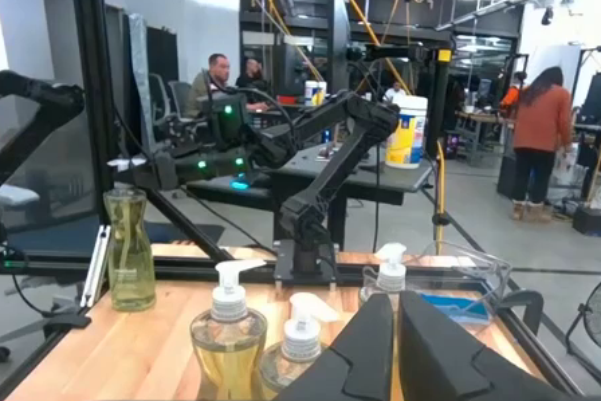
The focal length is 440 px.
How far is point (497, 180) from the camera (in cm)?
610.4
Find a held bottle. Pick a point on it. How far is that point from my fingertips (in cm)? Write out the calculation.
Where the fingertips would meet: pixel (396, 310), depth ≈ 10.9 cm
Held bottle: pixel (129, 250), depth ≈ 70.8 cm
Ahead = object depth - fingertip depth = 70.8 - 10.9 = 59.9 cm
Right of the fingertips ≈ -37.8 cm
Down from the fingertips ≈ 0.4 cm
Straight-line distance = √(ahead² + right² + down²) = √(59.9² + (-37.8)² + 0.4²) = 70.8 cm
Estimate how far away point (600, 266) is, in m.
3.434
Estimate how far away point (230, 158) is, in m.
0.707
